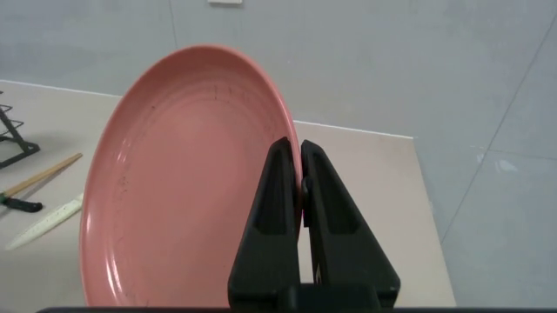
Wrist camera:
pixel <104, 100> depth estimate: 839mm
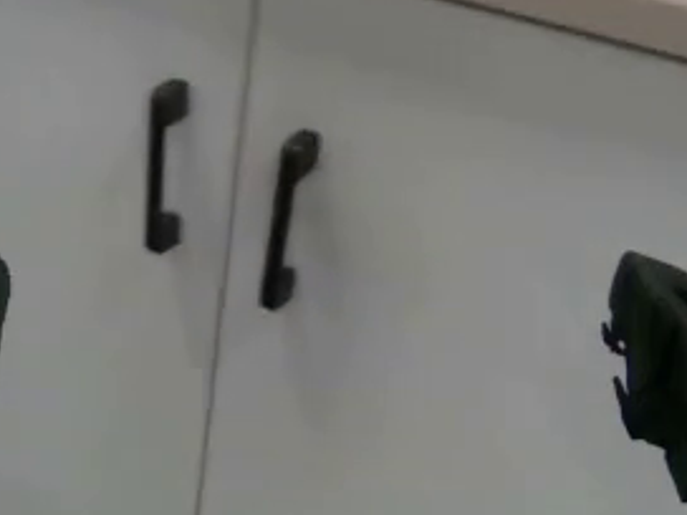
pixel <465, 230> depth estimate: 396mm
